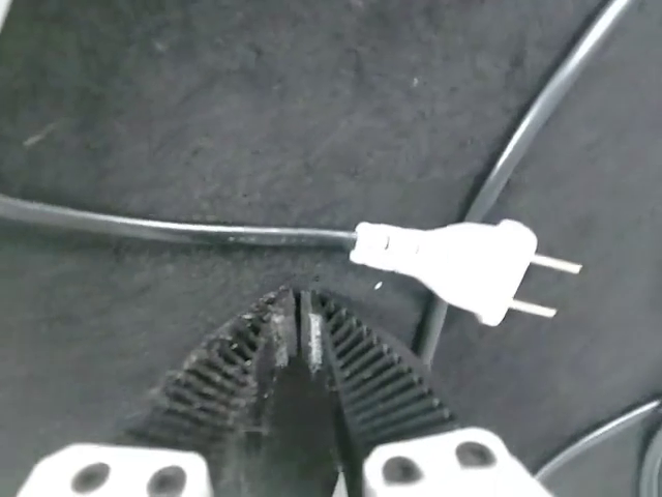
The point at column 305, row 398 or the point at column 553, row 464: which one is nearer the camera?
the point at column 305, row 398
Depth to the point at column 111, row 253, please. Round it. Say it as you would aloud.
eleven centimetres
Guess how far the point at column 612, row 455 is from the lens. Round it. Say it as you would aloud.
fifteen centimetres
